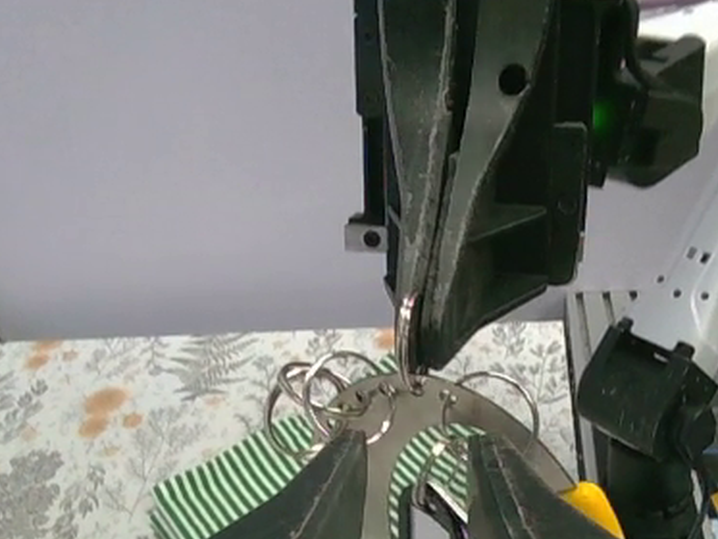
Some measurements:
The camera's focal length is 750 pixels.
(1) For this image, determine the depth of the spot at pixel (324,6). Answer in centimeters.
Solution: 73.8
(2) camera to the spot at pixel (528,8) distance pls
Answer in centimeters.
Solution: 20.2
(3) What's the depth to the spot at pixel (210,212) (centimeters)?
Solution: 86.1
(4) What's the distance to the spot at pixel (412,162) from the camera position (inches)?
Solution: 7.6
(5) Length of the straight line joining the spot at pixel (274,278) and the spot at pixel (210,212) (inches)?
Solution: 4.0
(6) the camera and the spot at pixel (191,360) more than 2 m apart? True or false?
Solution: False.
